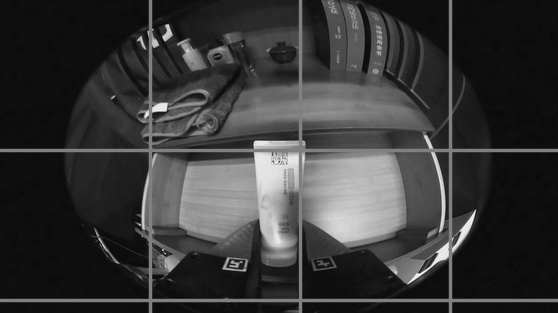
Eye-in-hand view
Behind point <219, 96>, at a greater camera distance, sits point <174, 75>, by 0.061 m.
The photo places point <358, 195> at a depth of 0.232 m.
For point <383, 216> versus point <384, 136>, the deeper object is point <384, 136>.
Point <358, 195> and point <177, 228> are 0.397 m apart.
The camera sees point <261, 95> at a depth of 0.219 m.
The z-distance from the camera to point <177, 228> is 0.240 m.
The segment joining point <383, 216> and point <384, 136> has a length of 0.204 m.
